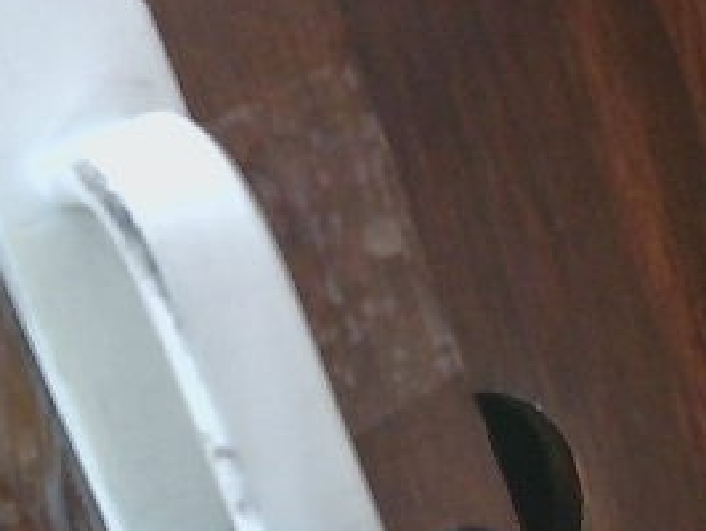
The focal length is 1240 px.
What's the length of the vector from the spot at (356,349) to the spot at (648,59), in inches? No need to be exact. 3
Distance between the spot at (46,487) and the spot at (465,282) please
Measure in inches. No need to be exact. 3
What distance is the spot at (465,282) from the camera at, in inches? No need to be exact. 8
